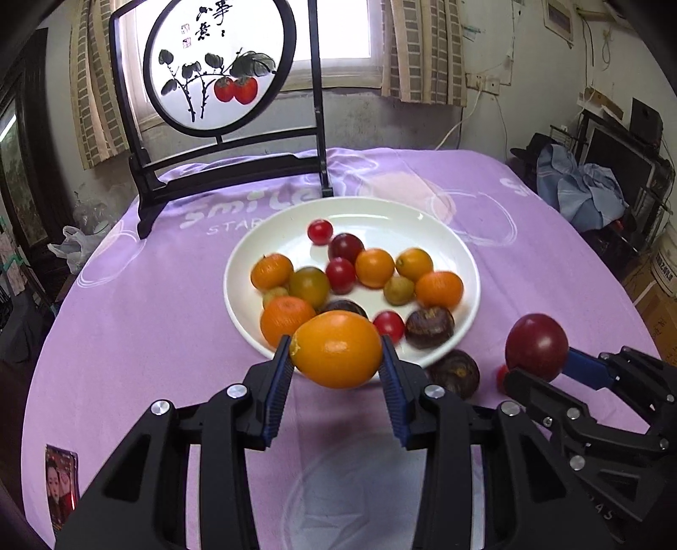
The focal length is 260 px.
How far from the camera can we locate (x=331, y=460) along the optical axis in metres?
0.15

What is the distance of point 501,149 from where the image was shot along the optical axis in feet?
3.23

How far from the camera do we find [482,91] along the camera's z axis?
31.22 inches

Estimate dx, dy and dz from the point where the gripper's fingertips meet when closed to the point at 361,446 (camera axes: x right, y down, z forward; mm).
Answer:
(20, 88, 29)

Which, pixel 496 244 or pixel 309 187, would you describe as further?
pixel 309 187

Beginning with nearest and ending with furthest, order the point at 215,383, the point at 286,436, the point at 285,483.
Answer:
the point at 285,483 < the point at 286,436 < the point at 215,383

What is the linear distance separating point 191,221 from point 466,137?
114.7 cm

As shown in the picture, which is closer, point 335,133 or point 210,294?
point 210,294

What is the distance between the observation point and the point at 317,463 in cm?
15.2

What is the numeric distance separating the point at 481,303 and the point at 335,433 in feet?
0.64

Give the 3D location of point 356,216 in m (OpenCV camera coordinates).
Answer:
(0.028, -0.082, 0.337)

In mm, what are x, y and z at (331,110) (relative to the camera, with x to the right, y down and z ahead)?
(-12, -664, 873)

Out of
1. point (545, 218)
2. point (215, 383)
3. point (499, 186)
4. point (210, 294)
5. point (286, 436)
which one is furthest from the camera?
point (499, 186)

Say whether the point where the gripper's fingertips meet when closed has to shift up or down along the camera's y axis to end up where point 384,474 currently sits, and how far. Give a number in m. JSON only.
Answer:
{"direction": "down", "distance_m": 0.104}

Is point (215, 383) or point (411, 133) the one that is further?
point (411, 133)

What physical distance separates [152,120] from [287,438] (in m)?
1.21

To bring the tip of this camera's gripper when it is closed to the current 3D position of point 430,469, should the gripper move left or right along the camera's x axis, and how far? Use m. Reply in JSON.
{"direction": "right", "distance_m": 0.025}

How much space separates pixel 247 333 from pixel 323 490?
5.23 inches

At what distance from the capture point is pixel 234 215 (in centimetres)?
36.9

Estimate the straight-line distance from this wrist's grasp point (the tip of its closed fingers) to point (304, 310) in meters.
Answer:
0.07

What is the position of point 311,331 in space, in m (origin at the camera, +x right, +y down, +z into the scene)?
(-0.009, 0.021, 0.104)

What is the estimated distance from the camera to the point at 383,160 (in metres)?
0.48

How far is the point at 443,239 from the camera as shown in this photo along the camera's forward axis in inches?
11.27

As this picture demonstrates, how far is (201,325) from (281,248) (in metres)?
0.13

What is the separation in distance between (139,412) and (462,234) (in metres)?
0.43

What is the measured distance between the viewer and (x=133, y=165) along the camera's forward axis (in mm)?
330

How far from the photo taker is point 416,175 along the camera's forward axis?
42.4 cm
